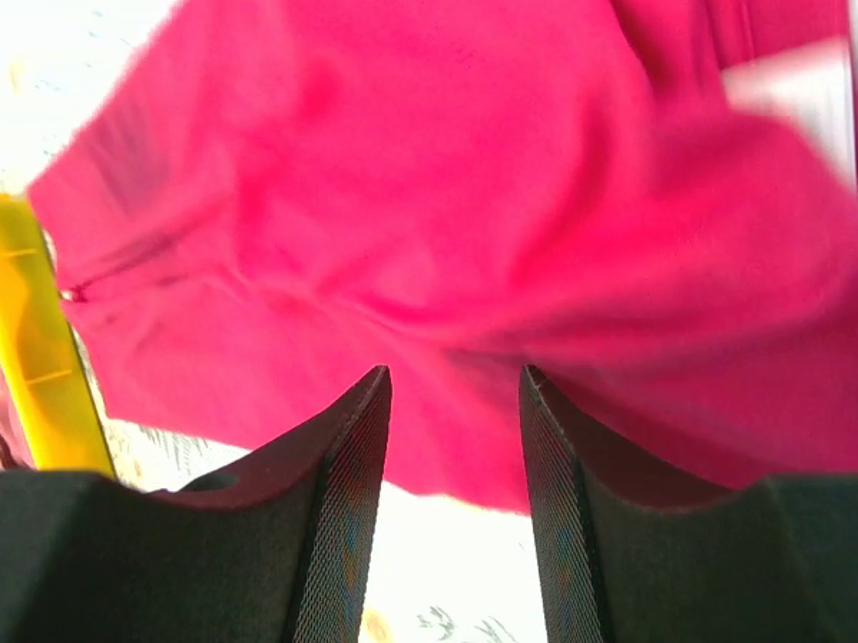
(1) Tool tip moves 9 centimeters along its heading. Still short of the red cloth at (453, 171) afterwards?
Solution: no
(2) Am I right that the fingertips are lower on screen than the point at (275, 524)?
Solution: no
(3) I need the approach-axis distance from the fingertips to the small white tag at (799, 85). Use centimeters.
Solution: approx. 1.6 centimeters
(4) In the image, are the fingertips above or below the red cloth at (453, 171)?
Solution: below
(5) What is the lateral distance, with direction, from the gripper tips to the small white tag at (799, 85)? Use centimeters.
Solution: 6.4 centimeters right
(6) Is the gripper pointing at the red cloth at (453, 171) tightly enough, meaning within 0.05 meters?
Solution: yes
